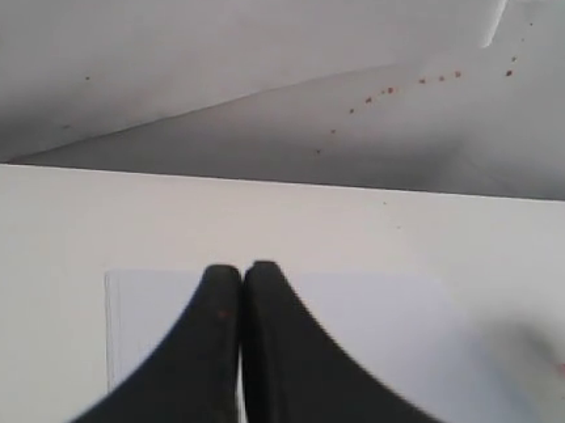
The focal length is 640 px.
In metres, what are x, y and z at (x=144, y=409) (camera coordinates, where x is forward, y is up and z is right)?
(0.070, -0.021, -0.015)

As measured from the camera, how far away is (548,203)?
86.4 centimetres

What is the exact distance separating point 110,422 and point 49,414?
38.2 cm

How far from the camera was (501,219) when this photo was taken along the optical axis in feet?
2.597

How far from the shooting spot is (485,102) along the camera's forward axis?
3.037 ft

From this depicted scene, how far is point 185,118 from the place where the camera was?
81.2 cm

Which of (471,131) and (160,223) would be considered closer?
(160,223)

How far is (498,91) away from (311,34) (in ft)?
0.997

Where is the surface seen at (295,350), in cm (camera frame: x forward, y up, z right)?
(8.7, -1.8, 0.2)

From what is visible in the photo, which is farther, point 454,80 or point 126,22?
point 454,80

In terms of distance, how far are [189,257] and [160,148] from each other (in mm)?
287

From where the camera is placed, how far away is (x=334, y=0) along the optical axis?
75.2 cm

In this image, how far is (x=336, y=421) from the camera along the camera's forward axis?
0.226 ft

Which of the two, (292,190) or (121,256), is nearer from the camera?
(121,256)

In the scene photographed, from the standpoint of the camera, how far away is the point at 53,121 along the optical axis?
763 mm

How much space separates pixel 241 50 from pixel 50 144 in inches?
10.44

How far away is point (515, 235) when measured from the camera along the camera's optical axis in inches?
30.13

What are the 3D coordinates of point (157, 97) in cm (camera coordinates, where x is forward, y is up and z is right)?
(77.9, 14.0, -15.3)

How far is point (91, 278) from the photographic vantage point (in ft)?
1.740

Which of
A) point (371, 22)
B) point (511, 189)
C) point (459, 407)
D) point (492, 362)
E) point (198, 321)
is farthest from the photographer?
point (511, 189)

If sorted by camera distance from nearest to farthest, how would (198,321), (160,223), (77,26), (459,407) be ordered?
(198,321) → (459,407) → (160,223) → (77,26)

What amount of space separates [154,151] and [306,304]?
363 millimetres

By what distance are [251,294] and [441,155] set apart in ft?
2.944
